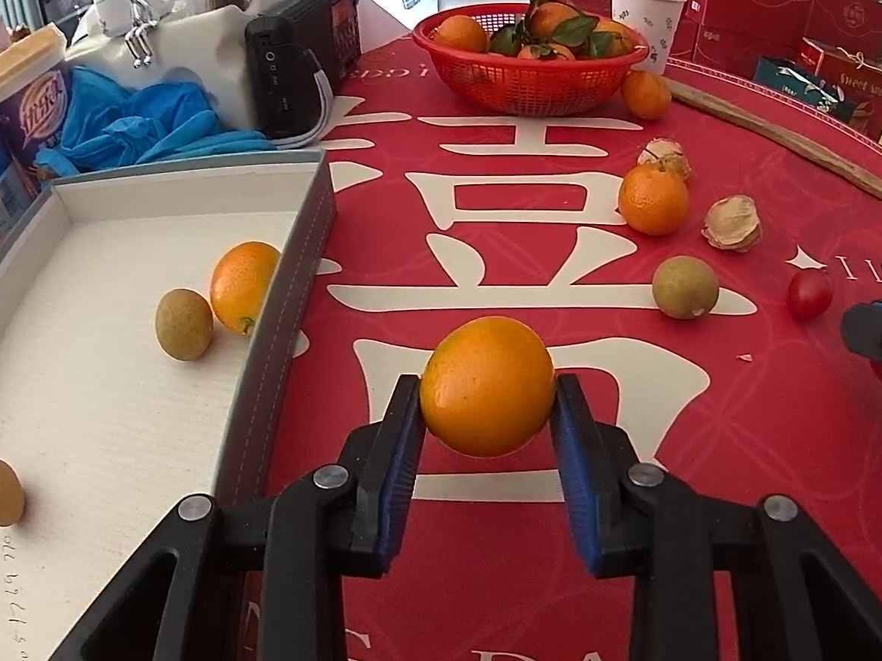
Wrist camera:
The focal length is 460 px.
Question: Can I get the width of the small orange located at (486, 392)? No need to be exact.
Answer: 3 cm

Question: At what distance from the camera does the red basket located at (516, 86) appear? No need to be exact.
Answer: 27 cm

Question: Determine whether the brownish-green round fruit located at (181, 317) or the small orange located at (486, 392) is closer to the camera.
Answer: the small orange

